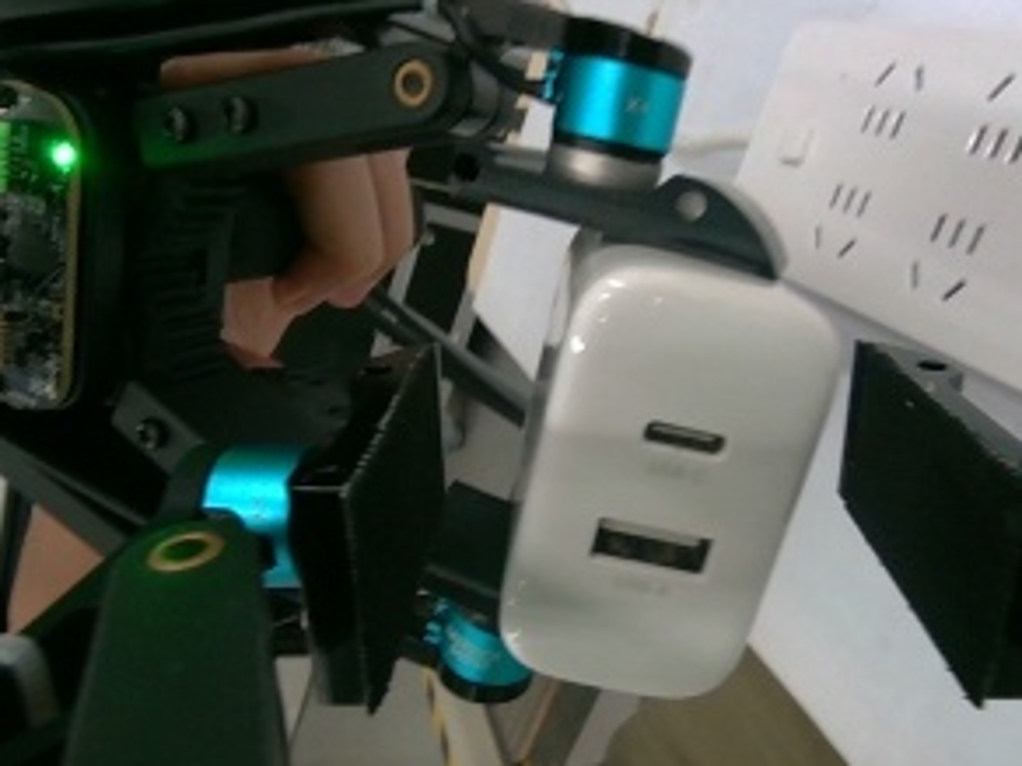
Question: Measure the width of the white charger block near x=694, y=355 from the image. Reply in plain English.
Answer: Best guess: 2.3 cm.

